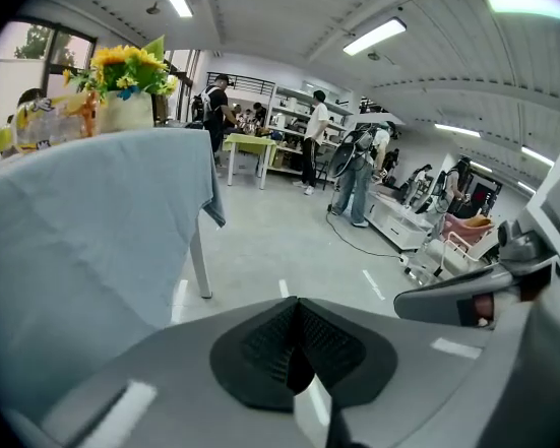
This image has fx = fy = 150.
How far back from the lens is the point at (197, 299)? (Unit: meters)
0.738 m
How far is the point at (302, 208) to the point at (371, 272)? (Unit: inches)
46.9 in
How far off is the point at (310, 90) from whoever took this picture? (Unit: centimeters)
443.8 cm
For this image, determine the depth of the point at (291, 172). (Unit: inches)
131.8 in
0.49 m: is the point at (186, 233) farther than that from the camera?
No
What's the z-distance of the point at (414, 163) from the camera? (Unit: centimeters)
392.5 cm
